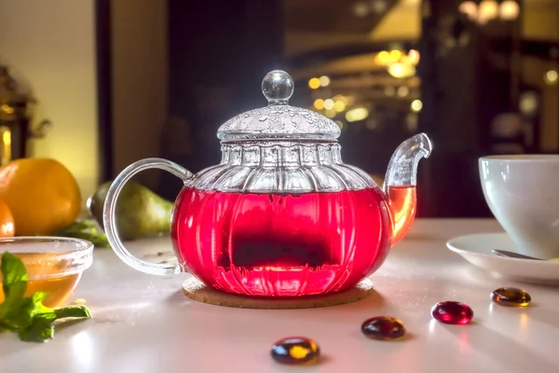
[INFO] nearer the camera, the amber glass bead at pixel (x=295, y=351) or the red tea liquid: the amber glass bead
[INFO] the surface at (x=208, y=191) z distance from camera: 27 in
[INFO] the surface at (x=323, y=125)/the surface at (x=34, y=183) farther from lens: the surface at (x=34, y=183)
